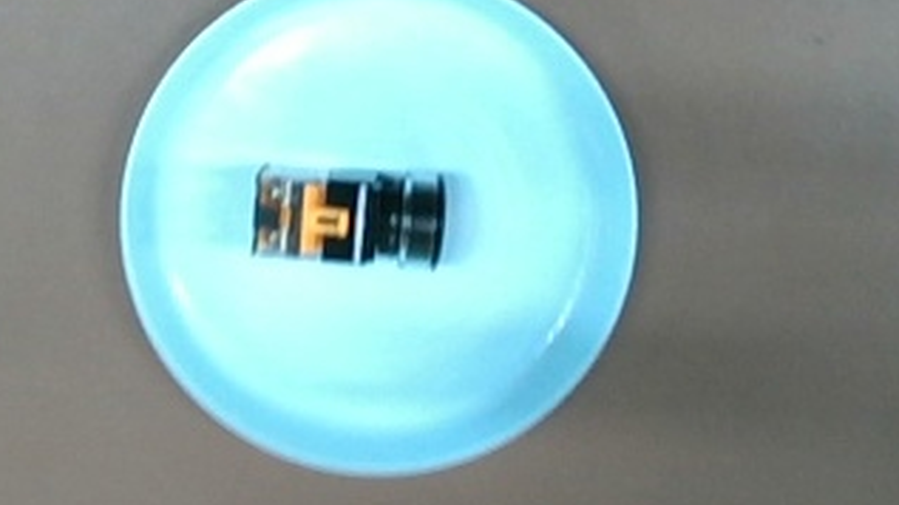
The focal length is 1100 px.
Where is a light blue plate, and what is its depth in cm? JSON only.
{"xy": [378, 367], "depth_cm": 41.8}
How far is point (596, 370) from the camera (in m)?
0.421
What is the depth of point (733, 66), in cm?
39.9
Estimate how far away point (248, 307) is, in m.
0.414
